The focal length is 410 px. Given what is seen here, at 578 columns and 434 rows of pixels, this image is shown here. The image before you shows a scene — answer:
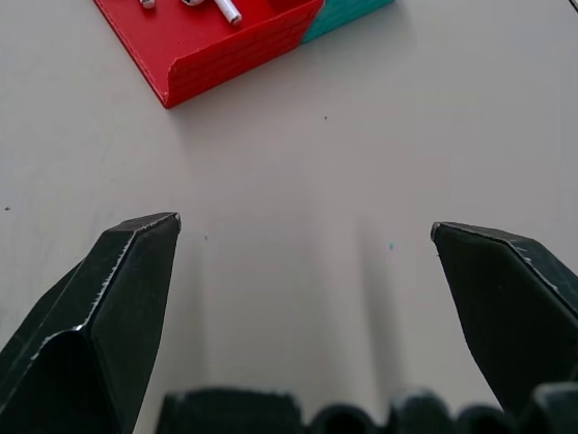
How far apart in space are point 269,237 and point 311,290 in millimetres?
27

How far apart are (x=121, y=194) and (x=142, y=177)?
0.011 m

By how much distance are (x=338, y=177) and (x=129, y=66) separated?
102 millimetres

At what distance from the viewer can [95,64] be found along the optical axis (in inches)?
6.44

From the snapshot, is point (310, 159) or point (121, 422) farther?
point (310, 159)

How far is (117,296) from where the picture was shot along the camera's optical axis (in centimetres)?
6.4

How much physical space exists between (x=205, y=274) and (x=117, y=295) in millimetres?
91

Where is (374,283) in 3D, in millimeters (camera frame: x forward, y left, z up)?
(177, -36, -28)

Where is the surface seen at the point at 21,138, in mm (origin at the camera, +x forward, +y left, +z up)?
(147, 99, 29)

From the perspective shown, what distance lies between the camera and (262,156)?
175 millimetres

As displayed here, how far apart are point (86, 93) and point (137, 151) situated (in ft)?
0.102

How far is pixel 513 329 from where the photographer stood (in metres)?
0.074

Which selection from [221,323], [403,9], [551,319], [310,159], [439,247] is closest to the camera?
[551,319]

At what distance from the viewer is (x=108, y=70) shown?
0.541 feet

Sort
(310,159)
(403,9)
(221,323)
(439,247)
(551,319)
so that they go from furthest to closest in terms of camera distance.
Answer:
(403,9) → (310,159) → (221,323) → (439,247) → (551,319)

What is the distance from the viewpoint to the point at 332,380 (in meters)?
0.160

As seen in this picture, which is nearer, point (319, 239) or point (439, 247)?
point (439, 247)

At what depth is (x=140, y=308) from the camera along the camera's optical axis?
0.073 meters

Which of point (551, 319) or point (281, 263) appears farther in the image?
point (281, 263)

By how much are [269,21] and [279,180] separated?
64 millimetres

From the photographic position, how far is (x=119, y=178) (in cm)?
15.5

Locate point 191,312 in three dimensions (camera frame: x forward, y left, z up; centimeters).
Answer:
(14.9, 3.6, -3.5)

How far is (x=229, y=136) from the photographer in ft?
0.569
